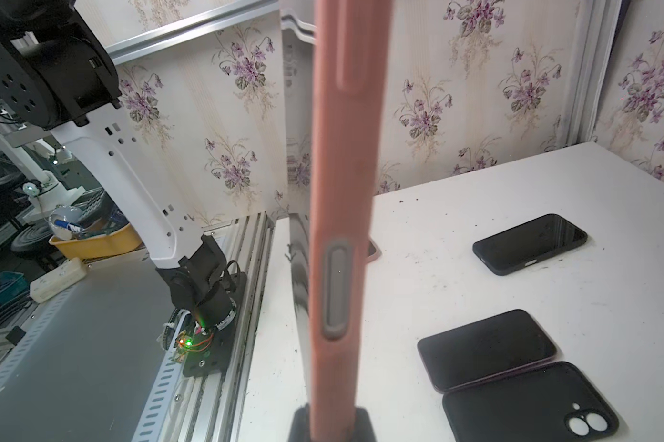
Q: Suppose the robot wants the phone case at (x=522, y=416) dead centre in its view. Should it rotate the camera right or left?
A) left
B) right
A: B
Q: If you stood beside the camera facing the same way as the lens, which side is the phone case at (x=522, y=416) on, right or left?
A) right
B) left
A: A
